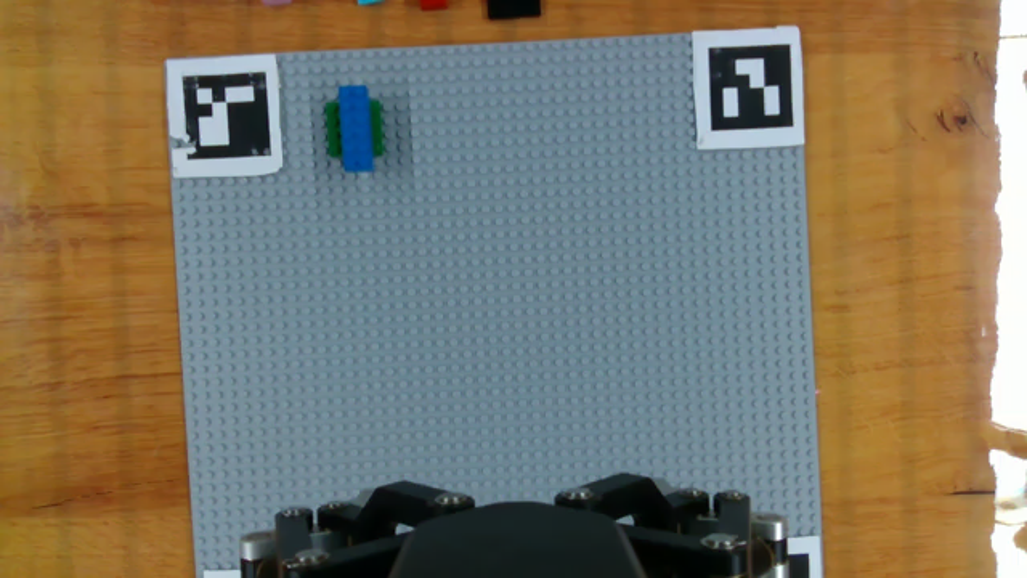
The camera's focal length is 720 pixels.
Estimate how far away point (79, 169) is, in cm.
43.9
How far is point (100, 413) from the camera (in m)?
0.442
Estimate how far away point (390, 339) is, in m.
0.442
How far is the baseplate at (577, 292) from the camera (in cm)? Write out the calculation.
Real size ≈ 38.3 cm
Edge pixels: (179, 316), (807, 279)
Size in the image = sqrt((807 - 179)^2 + (316 - 279)^2) = 629 px
Distance = focal length * real size / size in the image = 720 * 38.3 / 629 = 43.8 cm
